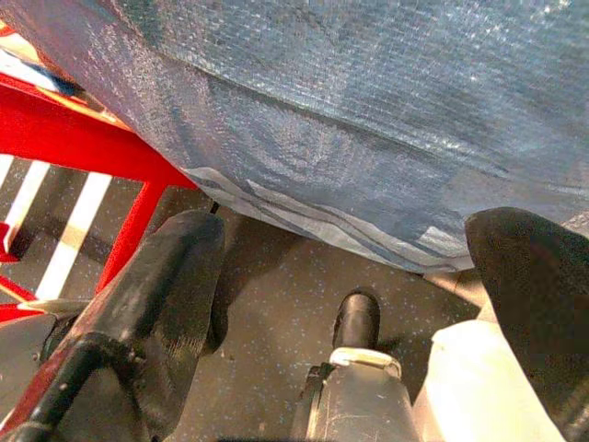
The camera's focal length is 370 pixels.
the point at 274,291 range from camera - 66.3 cm.
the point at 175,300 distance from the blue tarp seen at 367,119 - 11.2 cm.
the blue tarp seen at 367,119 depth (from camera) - 15.0 cm.
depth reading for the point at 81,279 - 75.8 cm.
